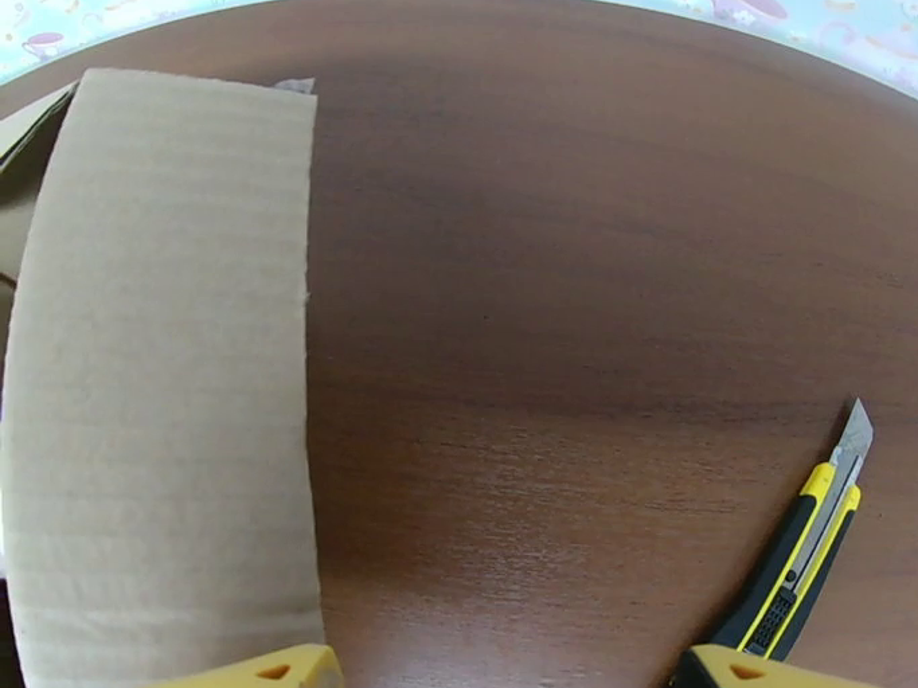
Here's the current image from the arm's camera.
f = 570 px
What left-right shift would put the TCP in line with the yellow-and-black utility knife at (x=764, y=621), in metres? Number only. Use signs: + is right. 0.102
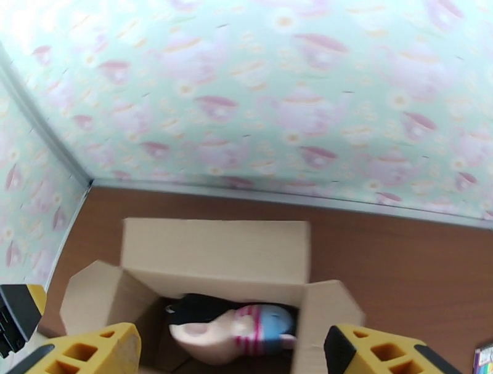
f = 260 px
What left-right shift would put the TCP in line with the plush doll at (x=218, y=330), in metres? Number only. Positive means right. -0.027
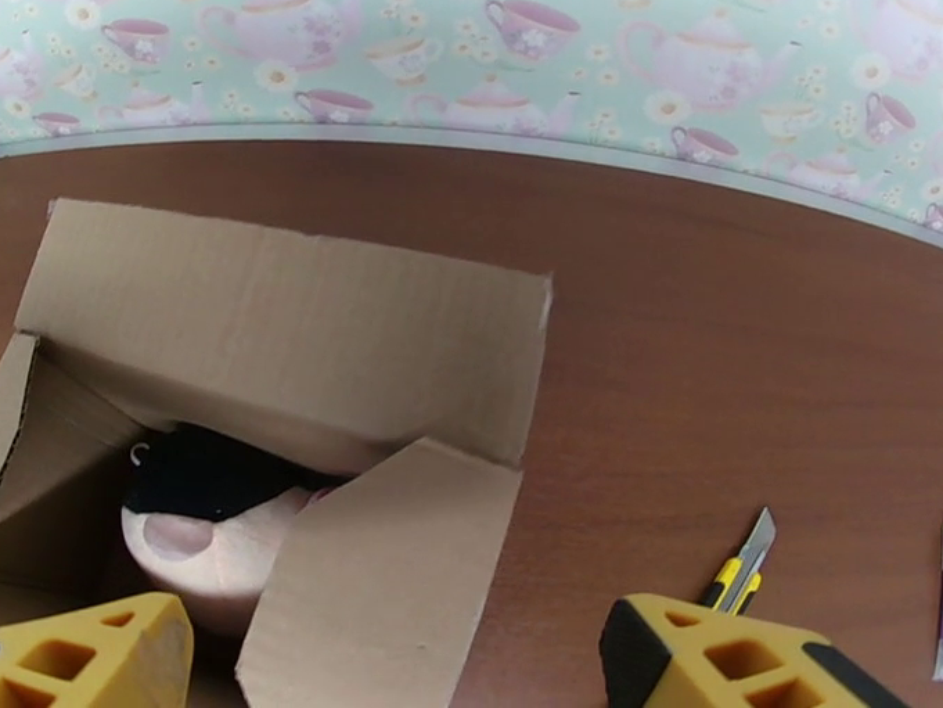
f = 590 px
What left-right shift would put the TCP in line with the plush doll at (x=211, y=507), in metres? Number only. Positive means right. -0.091
